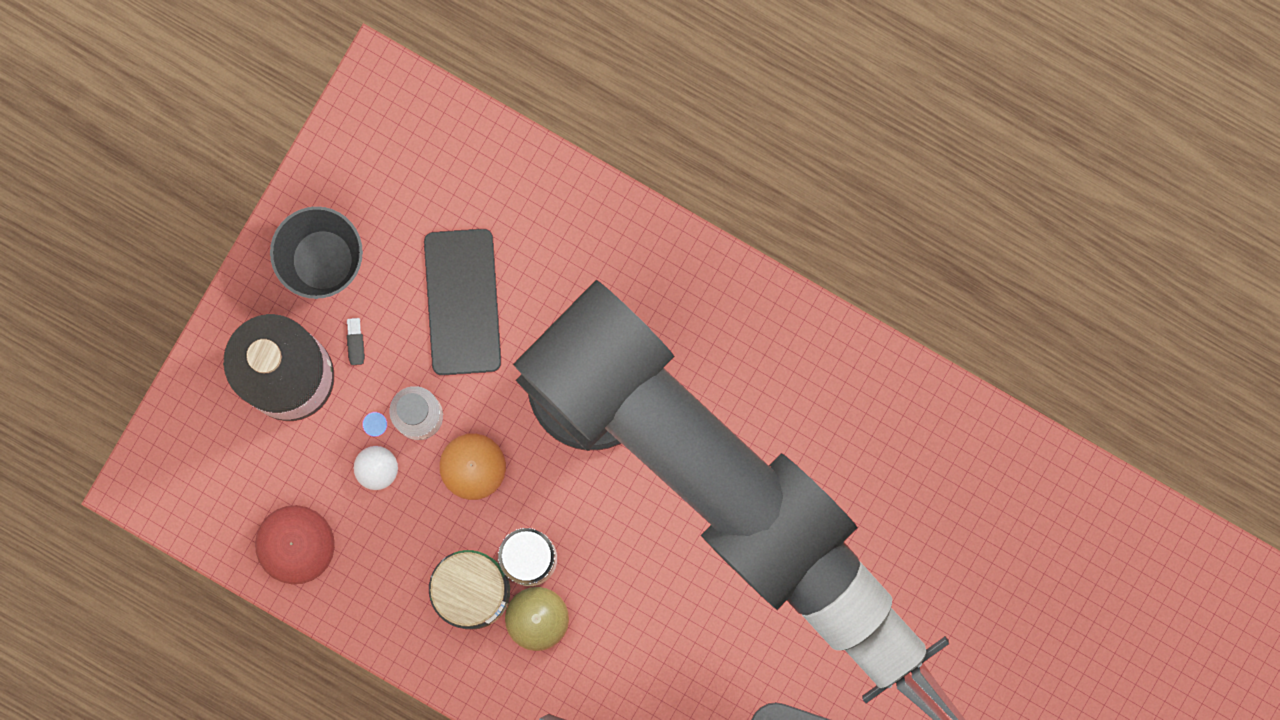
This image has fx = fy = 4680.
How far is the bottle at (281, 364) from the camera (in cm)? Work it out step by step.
Actual span: about 8.6 cm
Edges: (247, 402), (310, 334)
Span in the image = sqrt((310 - 247)^2 + (402 - 334)^2) = 93 px
Depth = focal length * actual span / span in the image = 4680 * 8.6 / 93 = 432.8 cm
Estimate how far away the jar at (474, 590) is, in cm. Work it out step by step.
Actual span: about 7.7 cm
Edges: (428, 590), (509, 590)
Span in the image = 509 - 428 = 81 px
Depth = focal length * actual span / span in the image = 4680 * 7.7 / 81 = 444.9 cm
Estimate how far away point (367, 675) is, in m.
5.491
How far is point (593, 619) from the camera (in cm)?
456.1
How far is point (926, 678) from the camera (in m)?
4.207
